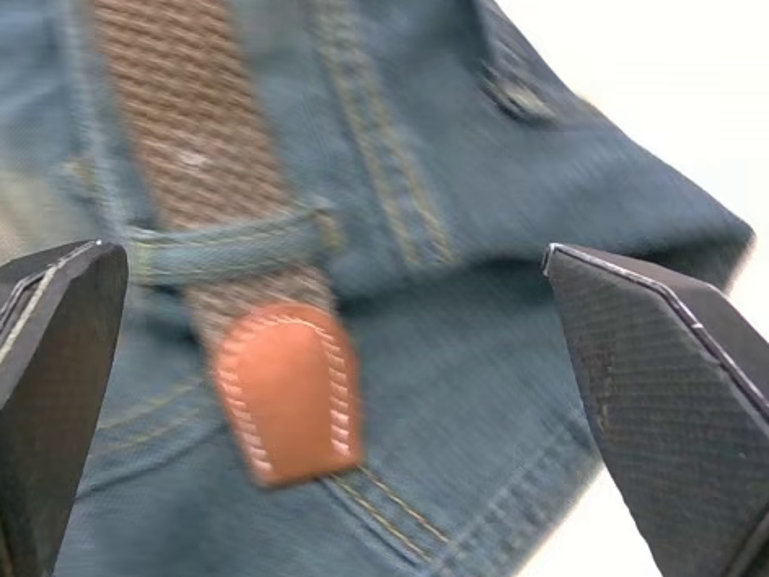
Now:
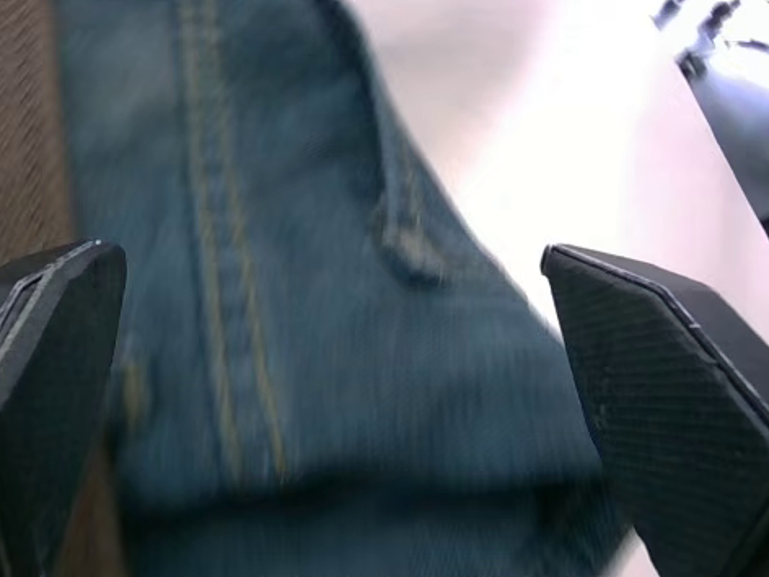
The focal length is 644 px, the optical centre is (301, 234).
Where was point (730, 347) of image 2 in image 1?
on the gripper
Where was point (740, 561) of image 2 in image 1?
on the gripper
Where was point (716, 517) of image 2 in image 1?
on the gripper
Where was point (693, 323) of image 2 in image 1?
on the gripper
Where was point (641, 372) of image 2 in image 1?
on the gripper
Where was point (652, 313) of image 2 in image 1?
on the gripper
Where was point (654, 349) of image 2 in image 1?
on the gripper
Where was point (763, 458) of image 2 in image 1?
on the gripper
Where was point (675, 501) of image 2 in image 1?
on the gripper
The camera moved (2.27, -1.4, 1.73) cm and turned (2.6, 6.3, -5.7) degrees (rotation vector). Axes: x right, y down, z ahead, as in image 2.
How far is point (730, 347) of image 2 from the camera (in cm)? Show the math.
In image 1: it moves with the camera, so can't triangulate
Depth by eye ≈ 6.7 cm
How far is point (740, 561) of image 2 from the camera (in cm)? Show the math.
In image 1: it moves with the camera, so can't triangulate
Depth by eye ≈ 6.2 cm
